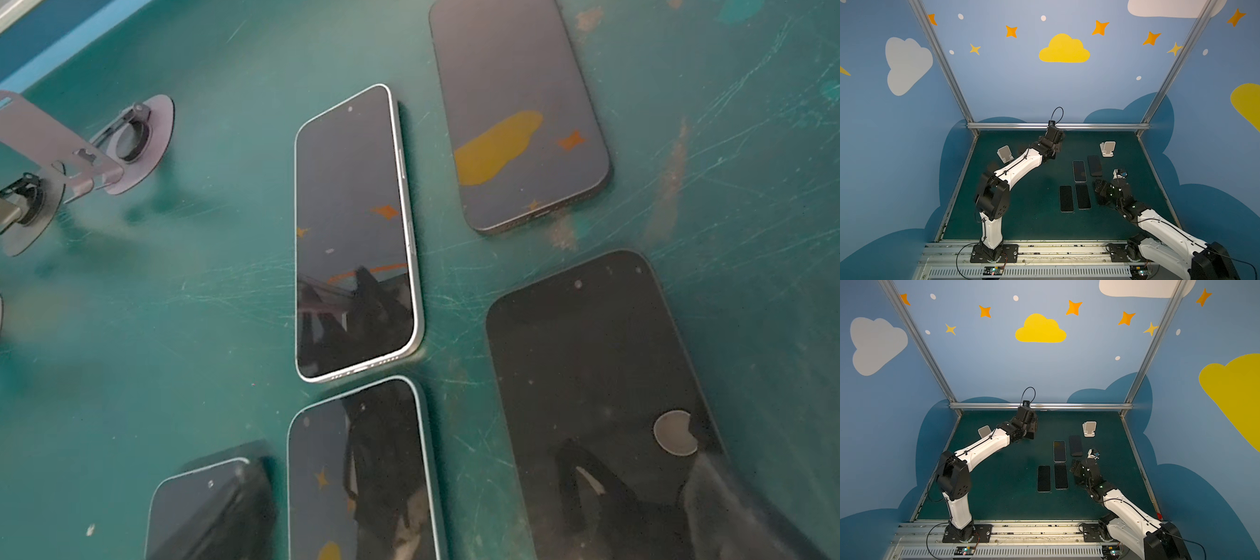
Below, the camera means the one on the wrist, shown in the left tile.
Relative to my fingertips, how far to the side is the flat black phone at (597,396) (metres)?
0.047m to the right to line up with the flat black phone at (597,396).

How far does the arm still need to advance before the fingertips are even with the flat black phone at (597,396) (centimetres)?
Something like 6.4cm.

